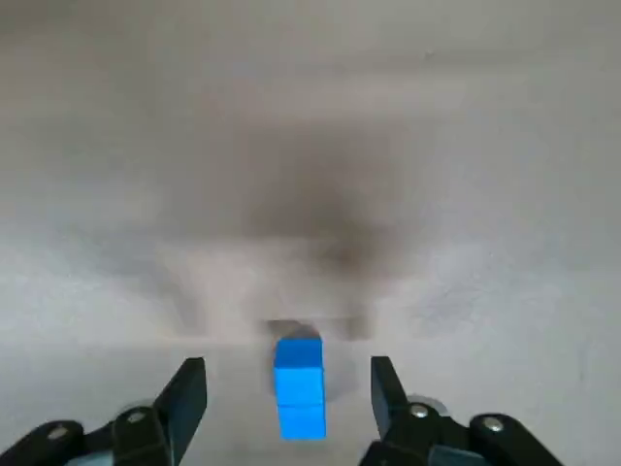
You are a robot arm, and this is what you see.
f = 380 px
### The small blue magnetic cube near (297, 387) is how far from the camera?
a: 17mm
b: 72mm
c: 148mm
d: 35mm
c

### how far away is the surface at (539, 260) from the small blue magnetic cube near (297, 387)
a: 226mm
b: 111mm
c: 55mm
b

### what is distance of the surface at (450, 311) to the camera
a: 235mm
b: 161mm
b

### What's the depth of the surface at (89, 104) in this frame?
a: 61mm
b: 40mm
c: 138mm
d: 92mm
c

